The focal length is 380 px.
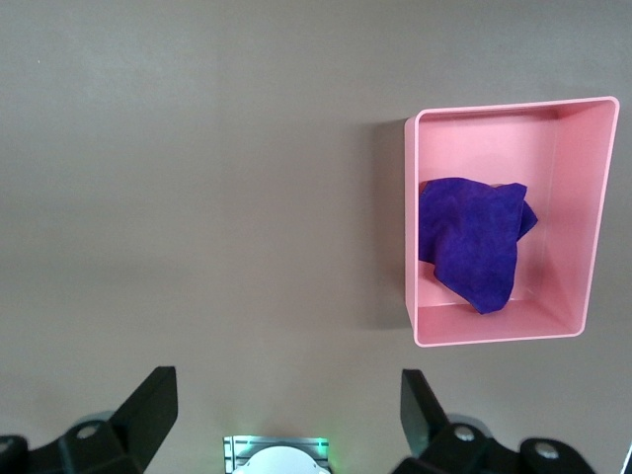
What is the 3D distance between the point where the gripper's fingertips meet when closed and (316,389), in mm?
563

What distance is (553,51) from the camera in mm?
521

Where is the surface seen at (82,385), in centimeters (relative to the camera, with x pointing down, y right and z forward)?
(26.5, -42.4, 68.1)

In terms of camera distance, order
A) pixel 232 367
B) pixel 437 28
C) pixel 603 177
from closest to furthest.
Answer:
pixel 603 177
pixel 437 28
pixel 232 367

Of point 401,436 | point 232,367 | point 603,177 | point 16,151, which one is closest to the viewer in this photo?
point 603,177

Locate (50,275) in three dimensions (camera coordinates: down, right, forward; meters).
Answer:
(0.059, -0.436, 0.616)

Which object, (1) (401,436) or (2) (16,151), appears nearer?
(2) (16,151)

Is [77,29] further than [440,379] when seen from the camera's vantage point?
No

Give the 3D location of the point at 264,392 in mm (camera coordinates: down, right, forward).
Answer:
(277, -98, 686)

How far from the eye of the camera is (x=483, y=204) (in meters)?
0.554

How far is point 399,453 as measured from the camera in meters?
0.731

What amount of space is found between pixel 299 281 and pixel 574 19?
0.535 m

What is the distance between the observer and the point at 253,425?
0.708 metres

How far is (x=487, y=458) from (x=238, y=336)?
593 mm

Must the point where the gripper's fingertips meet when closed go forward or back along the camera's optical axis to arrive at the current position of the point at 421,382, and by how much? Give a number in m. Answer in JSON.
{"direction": "back", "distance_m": 0.030}

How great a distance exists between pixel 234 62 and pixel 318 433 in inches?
25.49

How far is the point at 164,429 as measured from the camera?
0.138 metres

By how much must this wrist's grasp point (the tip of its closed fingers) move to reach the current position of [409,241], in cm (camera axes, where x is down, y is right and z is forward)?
(-5.6, 14.3, 39.2)

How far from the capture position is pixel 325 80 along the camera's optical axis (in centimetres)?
53.1

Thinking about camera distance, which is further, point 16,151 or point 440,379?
point 440,379

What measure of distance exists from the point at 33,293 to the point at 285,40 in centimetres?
57.0

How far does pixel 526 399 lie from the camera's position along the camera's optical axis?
694 millimetres

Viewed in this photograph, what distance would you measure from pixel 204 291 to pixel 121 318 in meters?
0.154

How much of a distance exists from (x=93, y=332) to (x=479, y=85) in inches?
28.61

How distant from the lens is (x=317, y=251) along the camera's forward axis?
1.990ft

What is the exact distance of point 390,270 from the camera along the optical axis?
2.026 feet

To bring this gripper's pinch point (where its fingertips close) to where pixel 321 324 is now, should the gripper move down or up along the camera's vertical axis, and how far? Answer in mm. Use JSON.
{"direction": "down", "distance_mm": 85}
